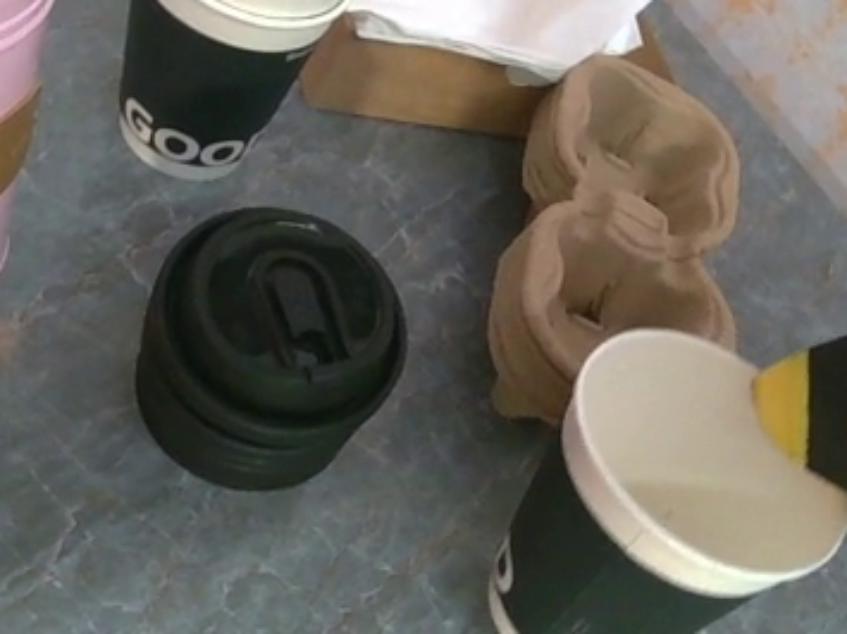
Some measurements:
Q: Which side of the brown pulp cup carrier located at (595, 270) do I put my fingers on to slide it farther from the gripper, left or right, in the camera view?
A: left
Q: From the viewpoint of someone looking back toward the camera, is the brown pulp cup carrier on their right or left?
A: left
